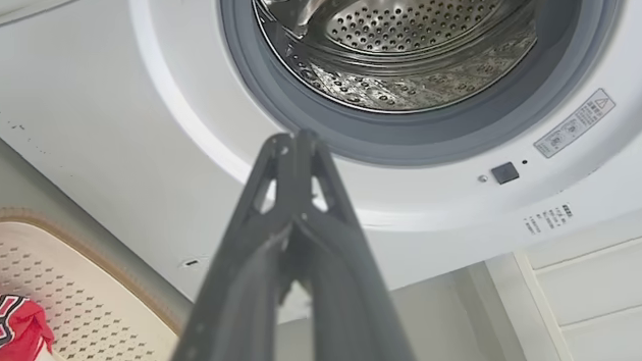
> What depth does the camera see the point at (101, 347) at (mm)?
546 mm
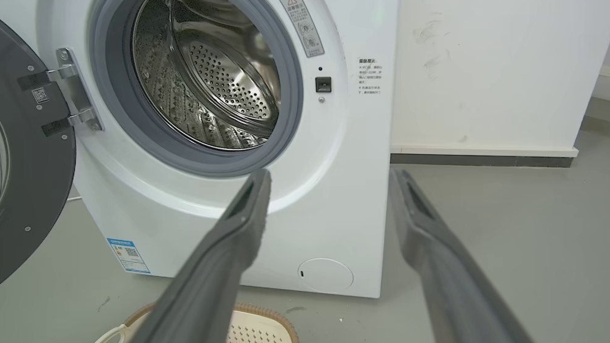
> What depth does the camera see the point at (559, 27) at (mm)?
776 mm
